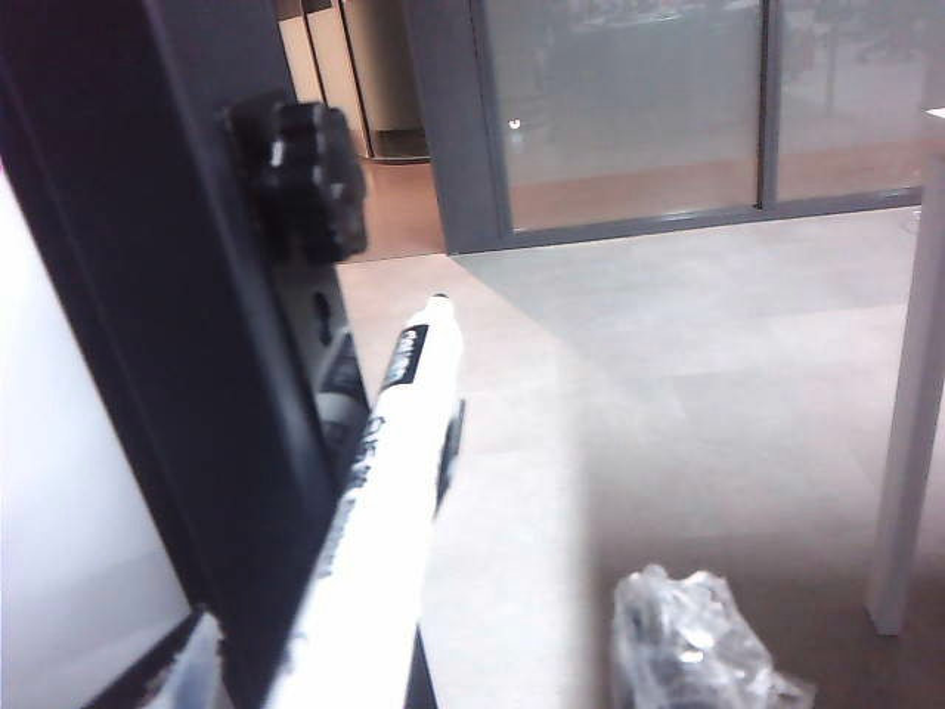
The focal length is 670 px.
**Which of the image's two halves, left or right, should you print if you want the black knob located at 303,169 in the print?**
Left

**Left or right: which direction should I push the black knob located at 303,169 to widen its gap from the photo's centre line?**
Left

